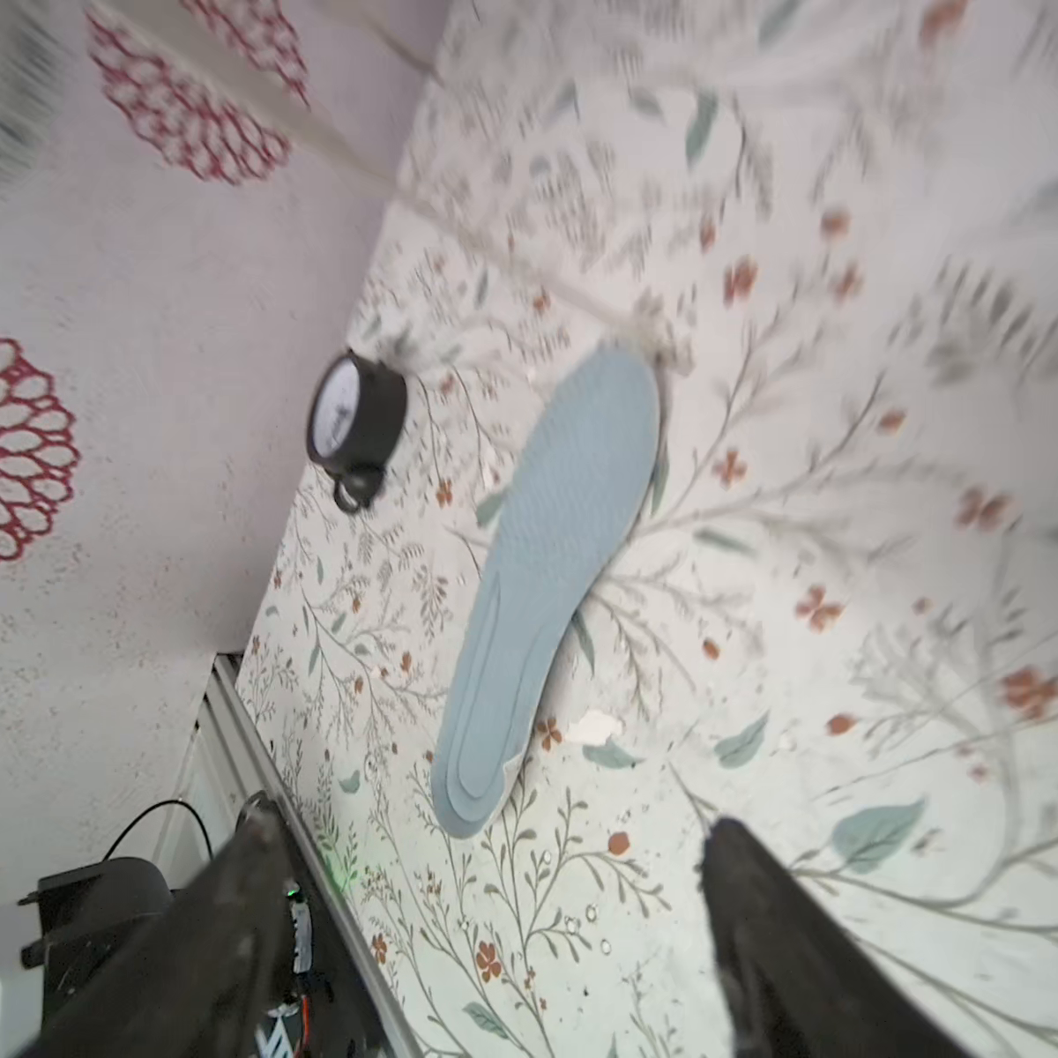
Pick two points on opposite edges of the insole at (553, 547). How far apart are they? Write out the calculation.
Real size ≈ 24.3 cm
Opposite edges: (442, 825), (632, 352)
Size in the image = √((632 - 442)² + (825 - 352)²) = 510 px
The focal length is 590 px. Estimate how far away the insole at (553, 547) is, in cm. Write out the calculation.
Depth = focal length · real size / size in the image = 590 · 24.3 / 510 = 28.1 cm
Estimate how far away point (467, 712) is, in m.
0.317
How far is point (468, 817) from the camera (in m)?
0.297
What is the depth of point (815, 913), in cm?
7.3
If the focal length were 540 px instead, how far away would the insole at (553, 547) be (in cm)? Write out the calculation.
Depth = focal length · real size / size in the image = 540 · 24.3 / 510 = 25.7 cm
